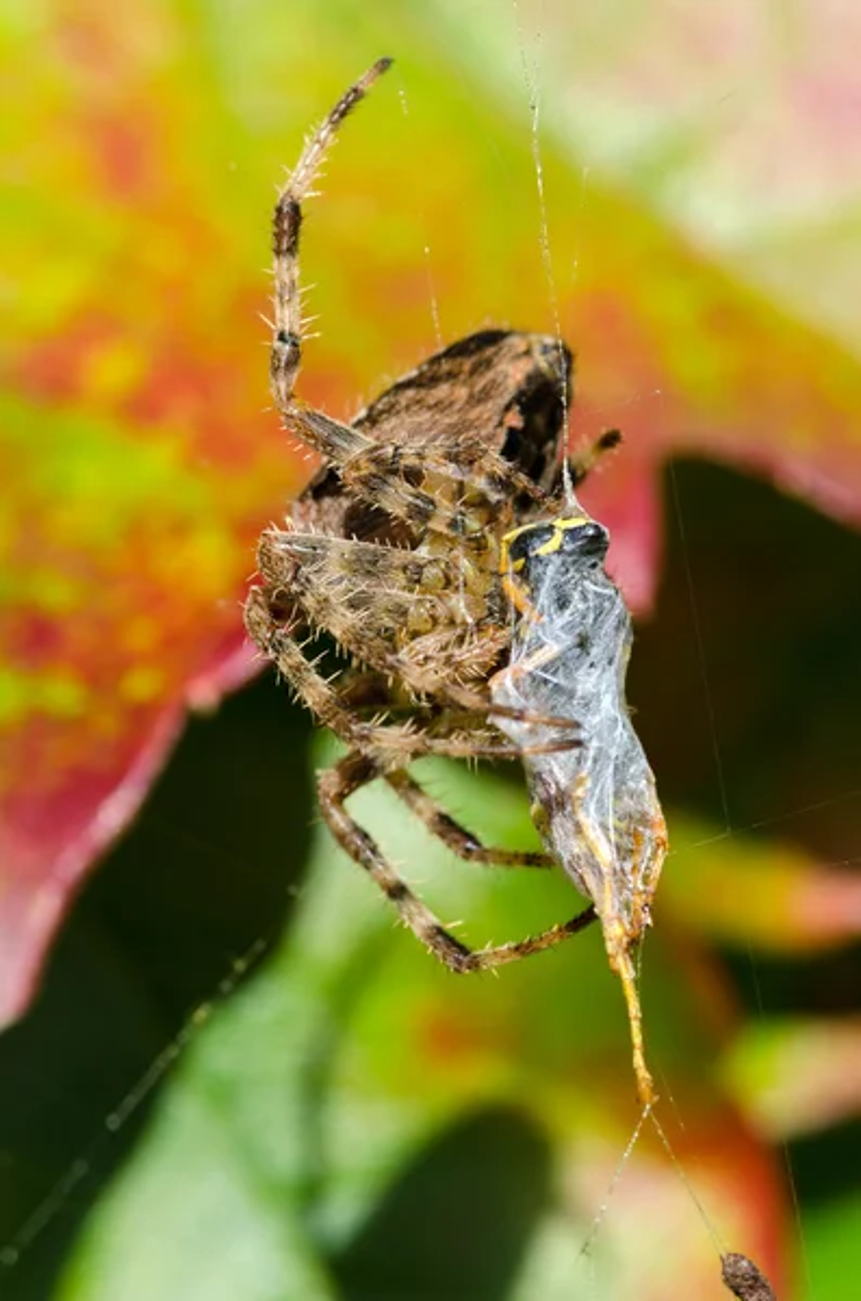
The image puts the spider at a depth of 3 inches.
